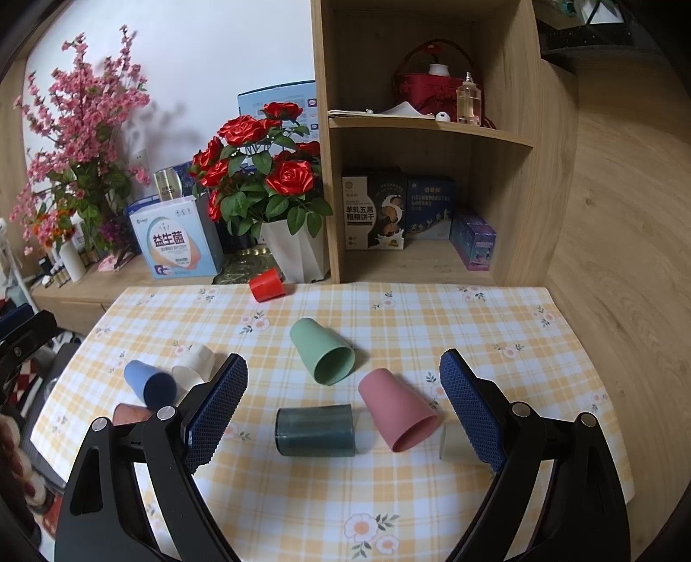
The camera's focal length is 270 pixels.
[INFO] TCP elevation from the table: 242 millimeters
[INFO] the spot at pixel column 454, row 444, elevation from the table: 50 millimeters
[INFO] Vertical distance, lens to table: 347 millimeters
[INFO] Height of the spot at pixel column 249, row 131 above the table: 349 millimeters
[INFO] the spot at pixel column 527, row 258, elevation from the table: 79 millimeters
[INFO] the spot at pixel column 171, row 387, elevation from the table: 23 millimeters
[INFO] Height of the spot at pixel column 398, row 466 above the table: 0 millimeters
